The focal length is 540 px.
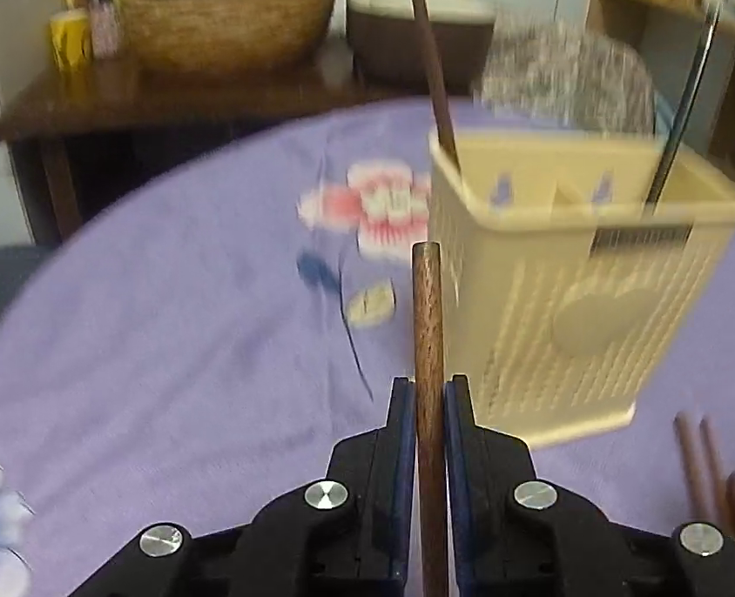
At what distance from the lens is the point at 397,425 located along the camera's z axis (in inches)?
3.99

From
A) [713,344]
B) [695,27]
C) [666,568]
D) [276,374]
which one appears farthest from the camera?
[695,27]

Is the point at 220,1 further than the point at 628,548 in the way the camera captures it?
Yes

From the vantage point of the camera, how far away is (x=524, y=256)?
0.19 meters

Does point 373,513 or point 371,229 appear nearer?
point 373,513

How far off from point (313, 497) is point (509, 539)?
32mm

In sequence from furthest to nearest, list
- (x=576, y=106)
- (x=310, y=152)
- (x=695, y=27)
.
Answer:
(x=695, y=27) → (x=576, y=106) → (x=310, y=152)

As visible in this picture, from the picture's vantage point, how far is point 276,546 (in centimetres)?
7.1

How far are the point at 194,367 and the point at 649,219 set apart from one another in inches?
10.38

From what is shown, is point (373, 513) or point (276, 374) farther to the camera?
point (276, 374)

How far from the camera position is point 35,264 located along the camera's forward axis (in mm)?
796

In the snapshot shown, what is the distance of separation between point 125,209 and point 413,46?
48.0cm

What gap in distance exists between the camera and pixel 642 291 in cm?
21.5

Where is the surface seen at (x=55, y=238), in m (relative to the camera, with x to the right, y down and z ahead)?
(-0.614, -0.104, 0.913)

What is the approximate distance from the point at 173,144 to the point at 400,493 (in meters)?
1.16

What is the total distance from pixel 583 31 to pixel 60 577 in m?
0.95

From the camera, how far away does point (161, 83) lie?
76.9 centimetres

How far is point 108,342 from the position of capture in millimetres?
327

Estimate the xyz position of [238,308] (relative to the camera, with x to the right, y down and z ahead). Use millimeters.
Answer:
(-89, 8, 361)

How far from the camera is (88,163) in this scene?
83.8 centimetres

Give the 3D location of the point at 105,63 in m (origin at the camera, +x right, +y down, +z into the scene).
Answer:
(-0.518, -0.434, 0.871)

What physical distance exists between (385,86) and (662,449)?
665mm

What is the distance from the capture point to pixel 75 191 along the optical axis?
0.79 meters
